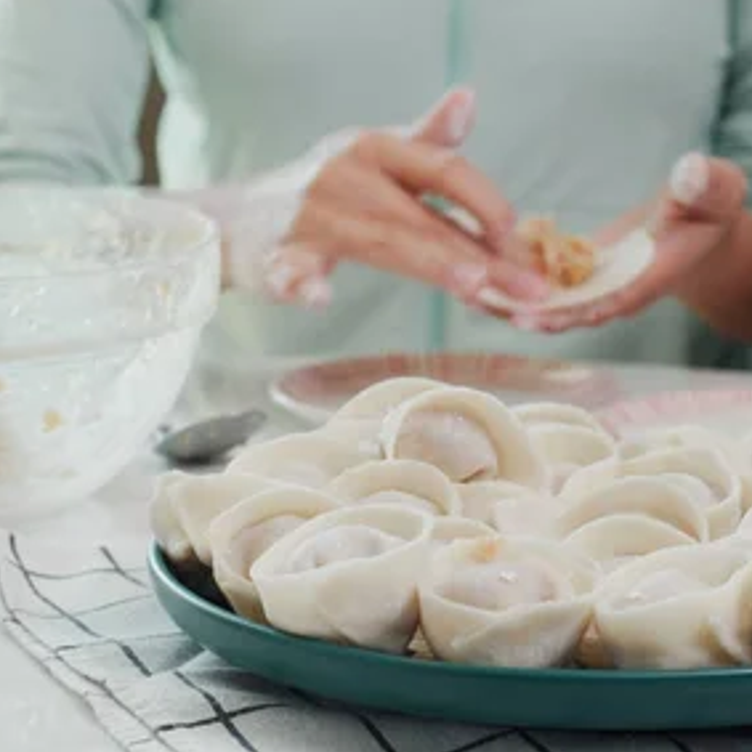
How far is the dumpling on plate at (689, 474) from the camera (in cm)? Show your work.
Edge pixels: (626, 458), (729, 532)
Real span ≈ 5.0 cm
Apparent span = √((729 − 626)² + (532 − 458)²) = 127 px
Focal length ≈ 1970 px
Depth = focal length × real span ÷ apparent span = 1970 × 5.0 ÷ 127 = 77.6 cm
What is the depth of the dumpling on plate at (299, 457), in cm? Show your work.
Edge pixels: (225, 470), (374, 457)
Real span ≈ 6.0 cm
Apparent span = √((374 − 225)² + (470 − 457)²) = 150 px
Depth = focal length × real span ÷ apparent span = 1970 × 6.0 ÷ 150 = 78.8 cm
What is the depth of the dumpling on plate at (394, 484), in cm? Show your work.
Edge pixels: (327, 487), (461, 504)
Real span ≈ 5.1 cm
Apparent span = √((461 − 327)² + (504 − 487)²) = 135 px
Depth = focal length × real span ÷ apparent span = 1970 × 5.1 ÷ 135 = 74.4 cm
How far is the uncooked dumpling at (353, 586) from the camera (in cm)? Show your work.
Edge pixels: (249, 569), (424, 568)
Real span ≈ 5.7 cm
Apparent span = √((424 − 249)² + (569 − 568)²) = 175 px
Depth = focal length × real span ÷ apparent span = 1970 × 5.7 ÷ 175 = 64.2 cm
